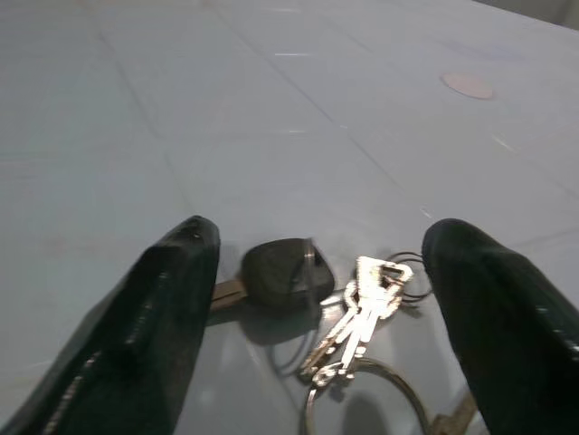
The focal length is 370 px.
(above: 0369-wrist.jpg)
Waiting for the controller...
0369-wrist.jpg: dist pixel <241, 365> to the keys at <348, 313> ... 4.4 cm.
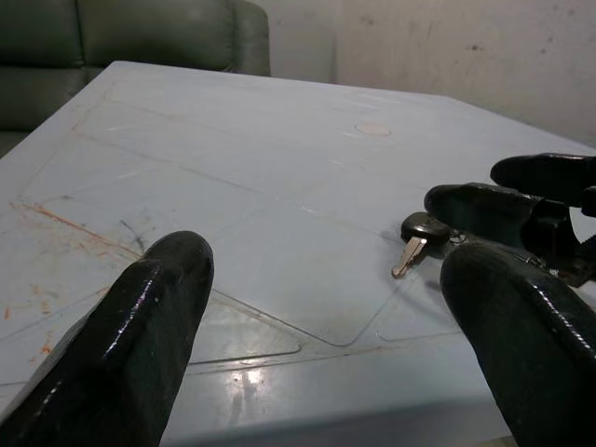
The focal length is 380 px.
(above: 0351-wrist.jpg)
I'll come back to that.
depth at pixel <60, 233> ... 22.0 cm.
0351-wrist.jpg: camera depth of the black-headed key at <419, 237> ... 25.1 cm.
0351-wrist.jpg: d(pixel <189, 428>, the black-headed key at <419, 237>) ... 18.0 cm.
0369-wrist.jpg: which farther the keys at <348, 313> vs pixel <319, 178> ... Pixel <319, 178>.
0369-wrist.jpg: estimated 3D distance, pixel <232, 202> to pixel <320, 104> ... 11.9 cm.
